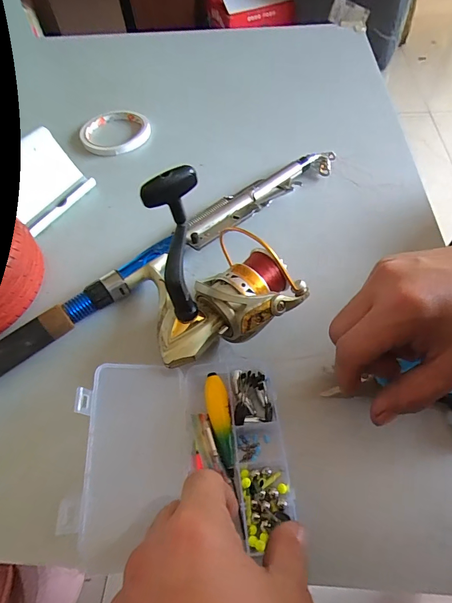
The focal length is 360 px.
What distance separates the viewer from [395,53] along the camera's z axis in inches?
50.72

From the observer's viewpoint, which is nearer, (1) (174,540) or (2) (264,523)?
(1) (174,540)

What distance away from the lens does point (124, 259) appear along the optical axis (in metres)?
0.382

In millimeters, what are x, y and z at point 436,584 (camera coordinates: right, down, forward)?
(125, 168, 213)

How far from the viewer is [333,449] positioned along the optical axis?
26.0 centimetres

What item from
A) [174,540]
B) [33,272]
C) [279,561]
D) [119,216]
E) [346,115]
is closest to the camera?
[174,540]

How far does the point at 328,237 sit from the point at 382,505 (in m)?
0.231

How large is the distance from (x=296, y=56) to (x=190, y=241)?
0.537 metres

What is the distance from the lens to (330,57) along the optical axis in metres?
0.659

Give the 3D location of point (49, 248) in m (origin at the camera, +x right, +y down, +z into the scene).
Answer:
(-0.180, -0.054, 0.365)

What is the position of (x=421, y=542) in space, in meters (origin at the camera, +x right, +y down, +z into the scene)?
(0.123, 0.151, 0.225)

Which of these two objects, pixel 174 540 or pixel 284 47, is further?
pixel 284 47

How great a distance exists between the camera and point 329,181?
405 millimetres

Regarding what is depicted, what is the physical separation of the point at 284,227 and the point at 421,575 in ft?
0.938

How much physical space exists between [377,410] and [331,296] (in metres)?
0.130

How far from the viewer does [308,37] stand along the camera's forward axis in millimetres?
621

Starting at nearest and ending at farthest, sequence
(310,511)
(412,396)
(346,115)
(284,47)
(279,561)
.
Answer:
1. (279,561)
2. (412,396)
3. (310,511)
4. (284,47)
5. (346,115)

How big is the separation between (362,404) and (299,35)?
64.2 cm

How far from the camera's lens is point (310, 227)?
1.184 ft

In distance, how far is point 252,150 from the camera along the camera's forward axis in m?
0.959

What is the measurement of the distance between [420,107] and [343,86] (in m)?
0.600

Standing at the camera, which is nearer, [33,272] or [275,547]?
[275,547]

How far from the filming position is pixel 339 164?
16.57 inches
